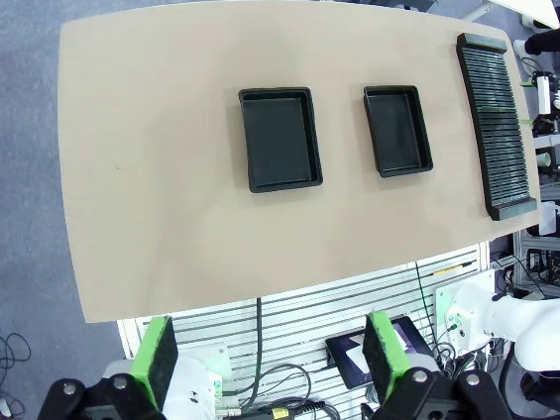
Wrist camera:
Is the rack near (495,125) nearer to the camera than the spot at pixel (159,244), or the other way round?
The spot at pixel (159,244) is closer.
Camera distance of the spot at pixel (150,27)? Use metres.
Roughly 0.60 metres.
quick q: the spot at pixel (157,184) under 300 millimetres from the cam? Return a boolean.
false
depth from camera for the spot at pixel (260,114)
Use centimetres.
It's about 66 centimetres away.
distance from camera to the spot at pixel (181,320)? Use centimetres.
Its depth is about 75 centimetres.
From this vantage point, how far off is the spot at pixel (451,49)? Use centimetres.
The depth is 78 centimetres.
